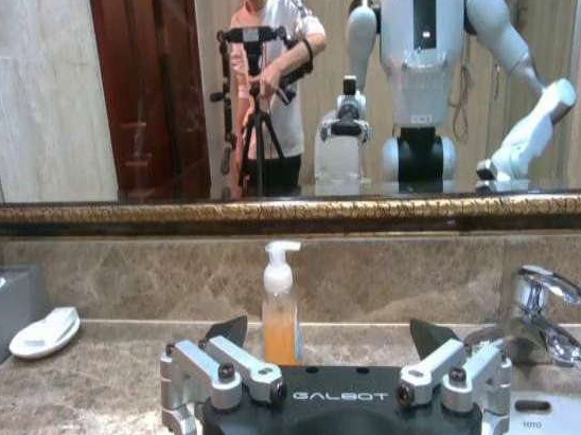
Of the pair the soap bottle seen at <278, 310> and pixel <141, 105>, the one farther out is pixel <141, 105>.
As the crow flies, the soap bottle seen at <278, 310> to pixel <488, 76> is 2713 mm.
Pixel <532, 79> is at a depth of 1046 mm.
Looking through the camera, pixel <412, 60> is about 1101 mm away.
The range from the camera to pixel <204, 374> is 131 mm.
